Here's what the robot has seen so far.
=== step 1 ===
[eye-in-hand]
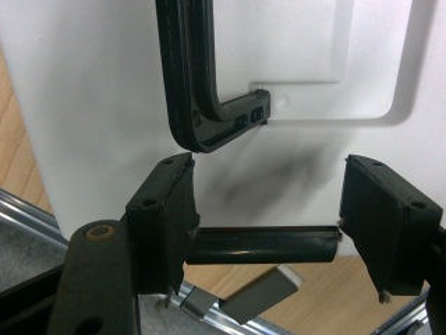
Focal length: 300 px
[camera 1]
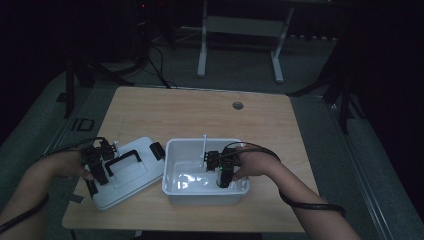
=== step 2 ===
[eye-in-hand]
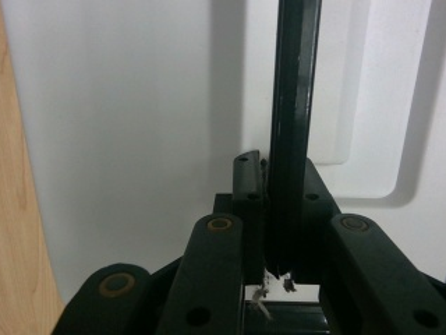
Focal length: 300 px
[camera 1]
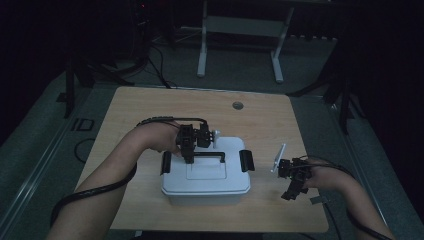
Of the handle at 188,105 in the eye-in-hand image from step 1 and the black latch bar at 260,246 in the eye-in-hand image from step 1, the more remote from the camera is the black latch bar.
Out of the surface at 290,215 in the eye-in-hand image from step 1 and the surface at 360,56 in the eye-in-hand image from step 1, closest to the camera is the surface at 360,56 in the eye-in-hand image from step 1.
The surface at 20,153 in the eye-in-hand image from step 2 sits 27 centimeters from the camera.
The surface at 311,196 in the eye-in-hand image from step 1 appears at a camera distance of 12 centimeters.
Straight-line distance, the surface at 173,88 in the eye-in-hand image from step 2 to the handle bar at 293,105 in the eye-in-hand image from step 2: 10 centimeters.
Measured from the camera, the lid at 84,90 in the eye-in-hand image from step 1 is 11 centimeters away.
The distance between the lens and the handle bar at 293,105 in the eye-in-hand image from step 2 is 7 centimeters.
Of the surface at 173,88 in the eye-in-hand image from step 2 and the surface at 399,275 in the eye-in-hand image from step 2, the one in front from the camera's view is the surface at 399,275 in the eye-in-hand image from step 2.
